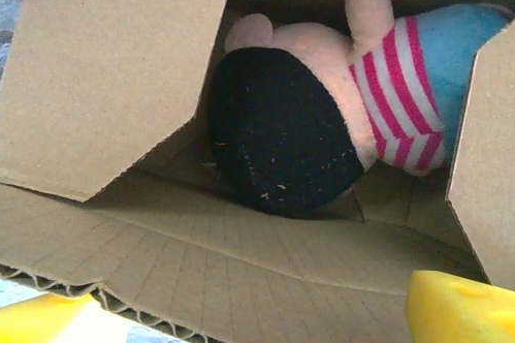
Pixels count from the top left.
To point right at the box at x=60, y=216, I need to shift 2.4 inches left and 0.0 inches up.
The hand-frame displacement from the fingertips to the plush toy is 1.0 inches right, 0.0 inches up and 5.1 inches forward.
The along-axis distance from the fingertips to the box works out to 1.1 inches.
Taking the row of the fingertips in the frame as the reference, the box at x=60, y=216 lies above it.
